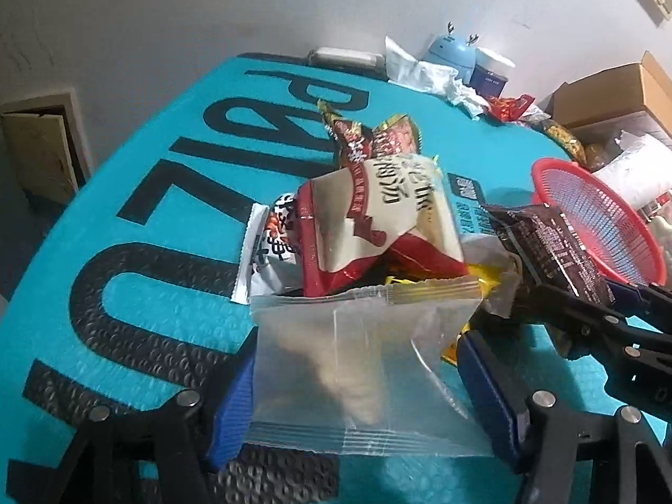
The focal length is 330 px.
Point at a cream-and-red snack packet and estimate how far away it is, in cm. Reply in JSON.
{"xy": [359, 213], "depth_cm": 15.3}
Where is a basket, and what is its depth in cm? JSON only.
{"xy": [619, 242], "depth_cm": 29.3}
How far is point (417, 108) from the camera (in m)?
0.42
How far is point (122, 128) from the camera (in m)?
0.56
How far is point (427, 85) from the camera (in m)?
0.46
